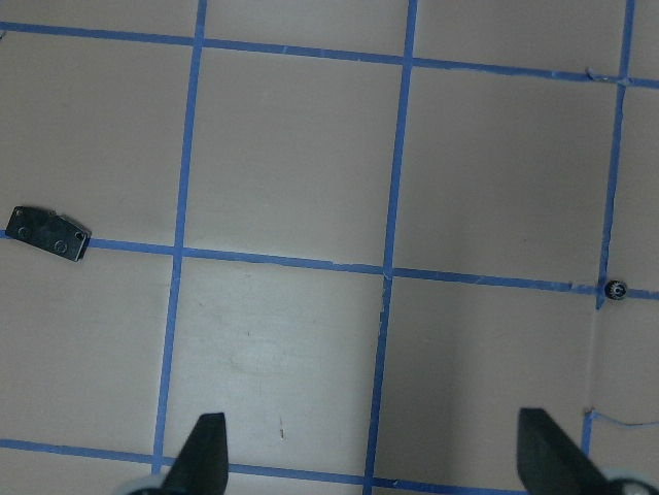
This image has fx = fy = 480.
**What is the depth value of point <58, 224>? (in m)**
Roughly 0.535 m from the viewpoint.

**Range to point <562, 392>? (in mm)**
Depth: 540 mm.

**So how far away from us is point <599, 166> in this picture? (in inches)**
Its depth is about 21.3 in.

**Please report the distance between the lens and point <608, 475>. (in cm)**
It's 54.0 cm away.

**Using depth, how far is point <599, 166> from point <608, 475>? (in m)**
I get 0.351 m.

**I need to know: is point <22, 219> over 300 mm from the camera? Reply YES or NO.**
YES.

